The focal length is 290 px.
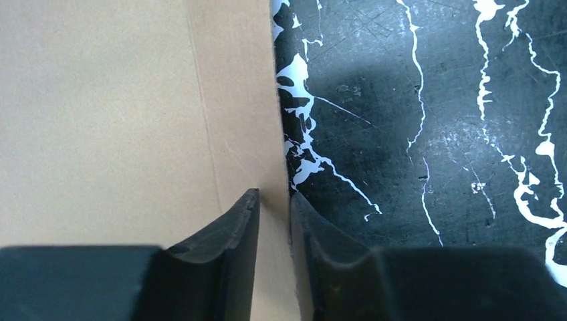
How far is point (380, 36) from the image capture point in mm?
135

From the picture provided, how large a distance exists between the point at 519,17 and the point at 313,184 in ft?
0.390

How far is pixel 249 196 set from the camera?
0.434ft

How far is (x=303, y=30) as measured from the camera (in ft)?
0.468

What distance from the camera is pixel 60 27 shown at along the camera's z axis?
175 millimetres

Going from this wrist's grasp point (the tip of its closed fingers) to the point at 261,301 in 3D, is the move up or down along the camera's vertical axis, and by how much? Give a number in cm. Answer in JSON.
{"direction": "down", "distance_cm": 7.6}

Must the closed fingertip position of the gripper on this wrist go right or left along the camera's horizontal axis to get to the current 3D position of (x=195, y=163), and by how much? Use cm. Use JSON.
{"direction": "left", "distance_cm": 4.9}

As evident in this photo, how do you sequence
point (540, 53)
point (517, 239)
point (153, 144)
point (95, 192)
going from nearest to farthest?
1. point (540, 53)
2. point (517, 239)
3. point (153, 144)
4. point (95, 192)

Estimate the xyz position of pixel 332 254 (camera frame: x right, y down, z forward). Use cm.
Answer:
(1.4, 2.3, 7.2)

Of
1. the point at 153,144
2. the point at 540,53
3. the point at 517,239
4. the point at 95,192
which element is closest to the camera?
the point at 540,53

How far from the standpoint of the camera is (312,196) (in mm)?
167

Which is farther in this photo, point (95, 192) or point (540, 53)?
point (95, 192)

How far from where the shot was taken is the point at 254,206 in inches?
4.87

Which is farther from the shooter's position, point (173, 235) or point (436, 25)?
point (173, 235)

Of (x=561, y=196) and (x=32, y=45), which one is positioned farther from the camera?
(x=32, y=45)

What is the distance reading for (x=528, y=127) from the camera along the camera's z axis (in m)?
0.131

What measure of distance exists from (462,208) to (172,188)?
17.0 centimetres

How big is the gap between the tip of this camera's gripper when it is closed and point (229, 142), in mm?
44

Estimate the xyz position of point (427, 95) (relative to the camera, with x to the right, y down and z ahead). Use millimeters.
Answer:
(72, -33, 138)

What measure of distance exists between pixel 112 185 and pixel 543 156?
0.818 feet

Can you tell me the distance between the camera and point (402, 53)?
0.135m

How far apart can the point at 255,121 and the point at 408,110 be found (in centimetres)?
7.9

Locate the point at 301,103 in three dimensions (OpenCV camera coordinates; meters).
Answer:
(0.012, -0.032, 0.153)

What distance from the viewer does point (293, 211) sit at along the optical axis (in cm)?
13.1

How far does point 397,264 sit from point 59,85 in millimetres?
230

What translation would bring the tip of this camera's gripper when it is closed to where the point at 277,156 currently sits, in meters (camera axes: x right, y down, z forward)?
(0.002, -0.022, 0.014)

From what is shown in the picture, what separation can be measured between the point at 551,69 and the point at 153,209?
22.8cm
